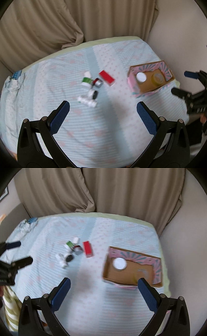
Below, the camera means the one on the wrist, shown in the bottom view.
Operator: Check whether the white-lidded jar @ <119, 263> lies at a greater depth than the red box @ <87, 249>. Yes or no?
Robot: no
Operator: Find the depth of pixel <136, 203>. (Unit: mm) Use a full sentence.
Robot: From the lens, pixel <136, 203> is about 626 millimetres away.
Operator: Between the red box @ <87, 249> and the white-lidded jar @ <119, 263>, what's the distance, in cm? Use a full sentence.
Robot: A string stretched from the red box @ <87, 249> to the white-lidded jar @ <119, 263> would measure 21.4 centimetres.
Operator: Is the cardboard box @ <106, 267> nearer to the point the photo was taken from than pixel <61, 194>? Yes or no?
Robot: yes
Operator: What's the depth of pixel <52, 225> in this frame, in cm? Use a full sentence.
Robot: From where the picture was taken, pixel <52, 225> is about 66.7 centimetres away.
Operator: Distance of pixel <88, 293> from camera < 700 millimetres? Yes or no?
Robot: yes
